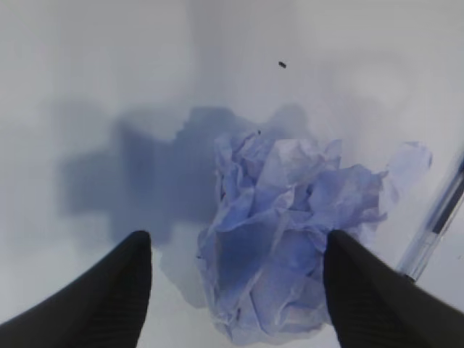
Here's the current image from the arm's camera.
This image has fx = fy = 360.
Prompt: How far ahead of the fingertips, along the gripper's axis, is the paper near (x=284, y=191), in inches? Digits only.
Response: 0.7

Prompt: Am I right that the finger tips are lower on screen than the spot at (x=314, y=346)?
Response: no

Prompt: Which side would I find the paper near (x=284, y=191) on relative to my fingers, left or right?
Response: right

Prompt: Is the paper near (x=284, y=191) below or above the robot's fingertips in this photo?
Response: above

